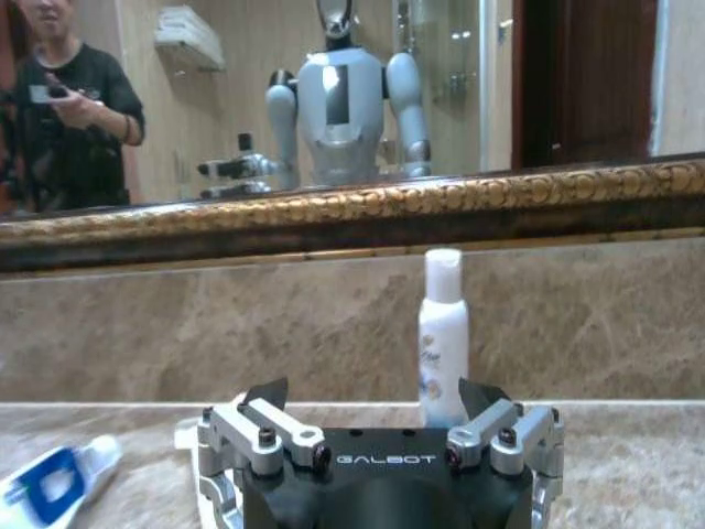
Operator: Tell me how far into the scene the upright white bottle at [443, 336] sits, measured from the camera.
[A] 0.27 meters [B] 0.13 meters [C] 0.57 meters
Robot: A
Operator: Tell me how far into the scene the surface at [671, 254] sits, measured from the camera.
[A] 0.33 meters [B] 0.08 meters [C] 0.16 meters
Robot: A
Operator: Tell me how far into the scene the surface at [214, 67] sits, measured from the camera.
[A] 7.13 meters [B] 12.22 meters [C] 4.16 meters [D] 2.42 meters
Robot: D
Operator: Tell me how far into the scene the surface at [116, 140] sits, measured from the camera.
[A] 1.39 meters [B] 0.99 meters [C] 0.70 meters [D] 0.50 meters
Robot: A
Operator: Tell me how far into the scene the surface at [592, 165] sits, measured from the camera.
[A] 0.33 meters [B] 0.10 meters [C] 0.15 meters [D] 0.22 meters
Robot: A
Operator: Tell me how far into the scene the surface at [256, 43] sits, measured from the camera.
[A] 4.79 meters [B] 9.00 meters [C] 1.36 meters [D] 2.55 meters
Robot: D
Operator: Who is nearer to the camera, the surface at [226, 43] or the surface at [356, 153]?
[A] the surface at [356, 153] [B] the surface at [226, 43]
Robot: A
